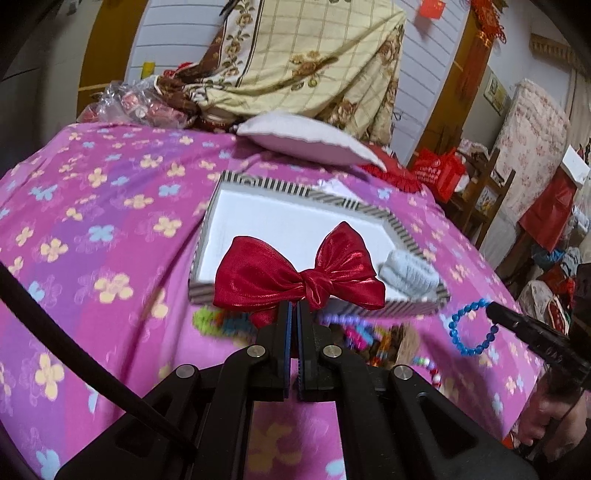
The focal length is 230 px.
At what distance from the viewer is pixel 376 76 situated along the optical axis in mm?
803

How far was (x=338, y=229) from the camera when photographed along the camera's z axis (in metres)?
0.157

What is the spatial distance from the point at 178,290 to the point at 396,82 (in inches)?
48.05

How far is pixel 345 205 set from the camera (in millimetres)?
403

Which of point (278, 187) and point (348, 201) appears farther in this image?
point (348, 201)

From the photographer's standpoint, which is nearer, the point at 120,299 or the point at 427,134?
the point at 120,299

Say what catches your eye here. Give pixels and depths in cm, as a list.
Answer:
- pink flowered bedspread [111,222]: 21.9 cm
- shiny red bow [299,275]: 13.3 cm
- white pillow [307,137]: 49.3 cm
- draped beige cloth [314,55]: 70.6 cm
- striped box [259,183]: 35.1 cm

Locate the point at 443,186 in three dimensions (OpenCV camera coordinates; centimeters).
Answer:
(84.4, -35.3, 106.5)

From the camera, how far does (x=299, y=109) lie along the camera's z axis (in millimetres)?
757

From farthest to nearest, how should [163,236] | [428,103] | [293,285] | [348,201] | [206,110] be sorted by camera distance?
1. [428,103]
2. [206,110]
3. [348,201]
4. [163,236]
5. [293,285]

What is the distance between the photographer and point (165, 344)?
0.489 ft

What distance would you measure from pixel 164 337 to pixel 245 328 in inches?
2.78

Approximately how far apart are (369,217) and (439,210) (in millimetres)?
562

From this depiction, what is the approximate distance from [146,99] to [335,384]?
96.9cm

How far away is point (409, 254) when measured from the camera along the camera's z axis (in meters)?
0.298

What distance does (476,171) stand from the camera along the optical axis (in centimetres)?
100.0

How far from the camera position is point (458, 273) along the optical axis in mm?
425

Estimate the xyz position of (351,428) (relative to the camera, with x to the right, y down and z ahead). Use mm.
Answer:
(14, 46, 43)
